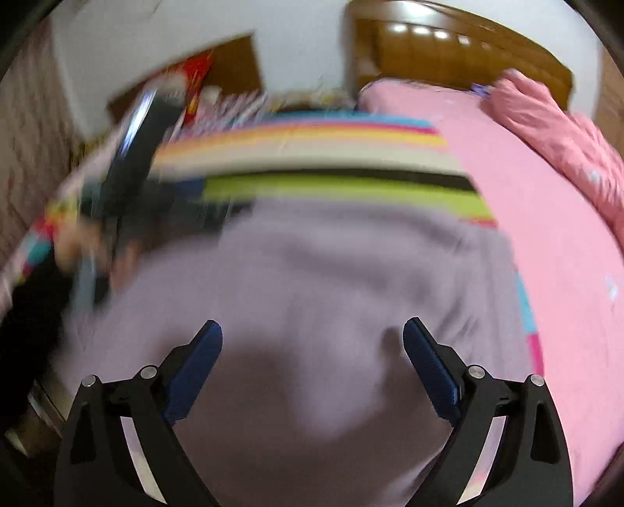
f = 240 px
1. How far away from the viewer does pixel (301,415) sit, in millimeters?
Somewhere near 115 mm.
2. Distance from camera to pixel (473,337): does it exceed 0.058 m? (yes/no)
Yes.
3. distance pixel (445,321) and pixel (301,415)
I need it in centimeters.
It comes to 10 cm.
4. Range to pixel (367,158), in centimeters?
About 31 cm.
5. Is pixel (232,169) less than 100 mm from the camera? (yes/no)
No.
